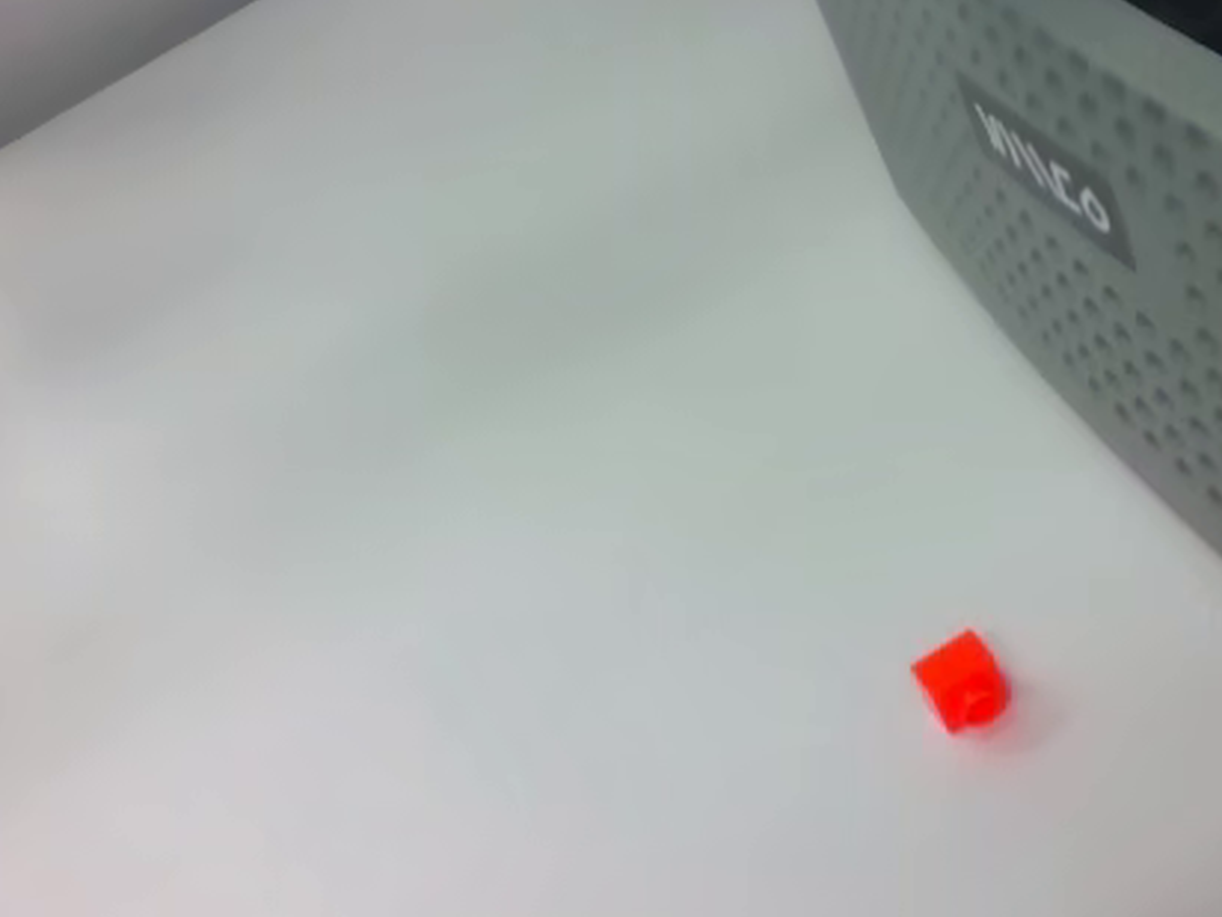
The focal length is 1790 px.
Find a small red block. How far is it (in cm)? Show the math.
Position in the image: (959, 675)
Edges: (944, 648), (987, 722)
Size in the image = sqrt((987 - 944)^2 + (722 - 648)^2) = 86 px
True size ≈ 1.8 cm
Depth = focal length * true size / size in the image = 1790 * 1.8 / 86 = 37.5 cm
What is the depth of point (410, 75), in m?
0.665
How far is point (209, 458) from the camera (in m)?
0.550
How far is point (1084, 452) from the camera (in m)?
0.413
